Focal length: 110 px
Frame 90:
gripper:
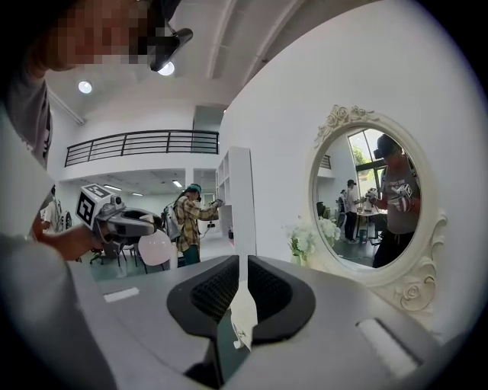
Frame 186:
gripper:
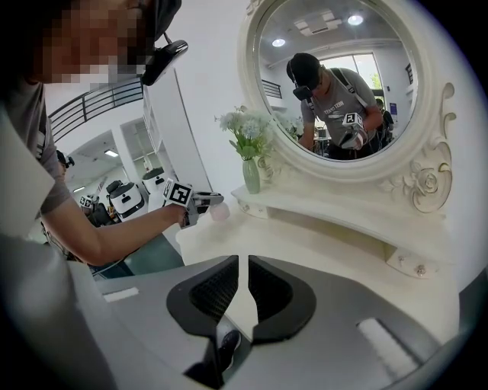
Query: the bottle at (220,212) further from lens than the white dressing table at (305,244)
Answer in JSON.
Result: {"result": true}
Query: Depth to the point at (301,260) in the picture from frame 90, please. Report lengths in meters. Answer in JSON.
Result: {"result_m": 0.5}
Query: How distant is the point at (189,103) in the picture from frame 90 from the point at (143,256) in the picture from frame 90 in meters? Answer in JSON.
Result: {"result_m": 5.4}
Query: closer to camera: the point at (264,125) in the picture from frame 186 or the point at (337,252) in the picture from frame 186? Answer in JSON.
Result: {"result": "point at (337,252) in the picture from frame 186"}
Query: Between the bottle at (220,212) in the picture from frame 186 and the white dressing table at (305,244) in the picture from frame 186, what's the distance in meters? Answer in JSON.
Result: {"result_m": 0.3}
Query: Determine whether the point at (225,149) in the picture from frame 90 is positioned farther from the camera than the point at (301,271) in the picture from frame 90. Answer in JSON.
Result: {"result": true}
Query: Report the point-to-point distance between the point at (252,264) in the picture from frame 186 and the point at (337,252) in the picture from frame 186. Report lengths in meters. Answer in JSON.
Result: {"result_m": 0.3}
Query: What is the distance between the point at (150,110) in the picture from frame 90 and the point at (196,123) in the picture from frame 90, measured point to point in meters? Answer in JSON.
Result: {"result_m": 2.0}
